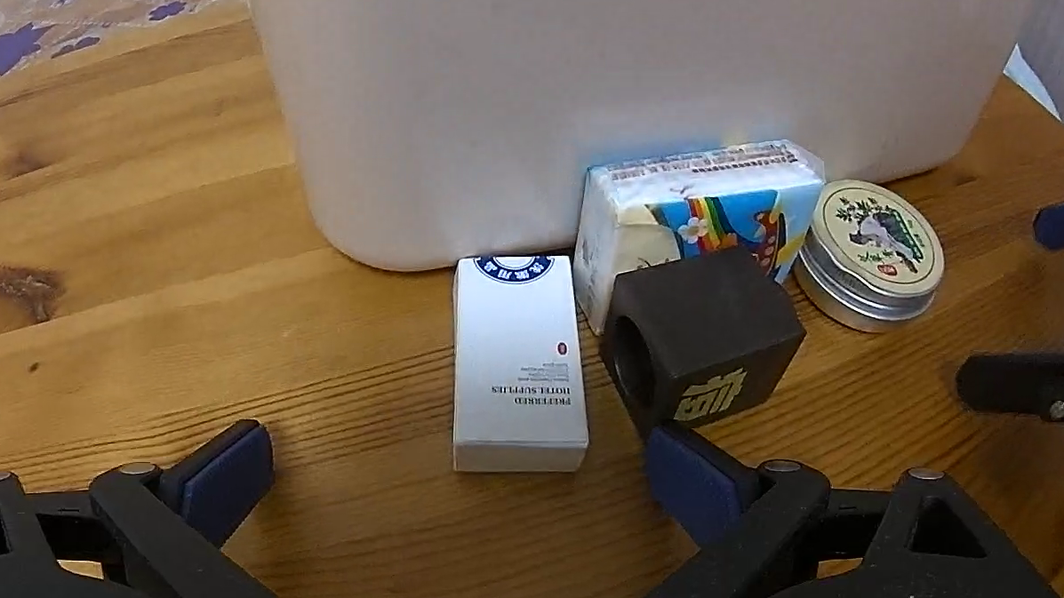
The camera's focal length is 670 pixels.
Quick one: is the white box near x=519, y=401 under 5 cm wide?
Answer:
yes
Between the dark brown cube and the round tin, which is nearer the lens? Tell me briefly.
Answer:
Should be the dark brown cube.
